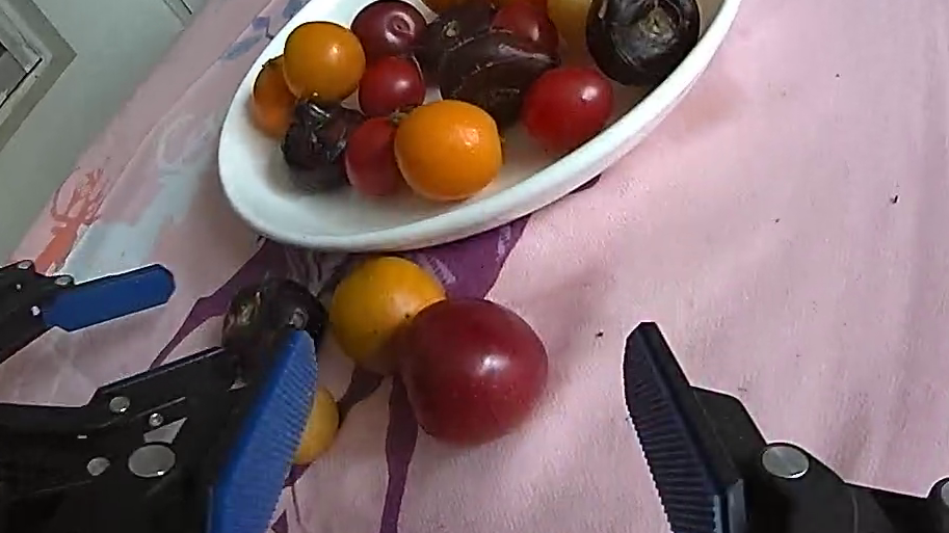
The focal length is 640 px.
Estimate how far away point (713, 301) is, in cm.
17.0
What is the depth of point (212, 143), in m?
0.383
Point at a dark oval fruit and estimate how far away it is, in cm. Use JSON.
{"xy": [643, 11], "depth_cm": 21.0}
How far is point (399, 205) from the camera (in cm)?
24.5
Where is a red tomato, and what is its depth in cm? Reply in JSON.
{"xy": [569, 106], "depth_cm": 20.8}
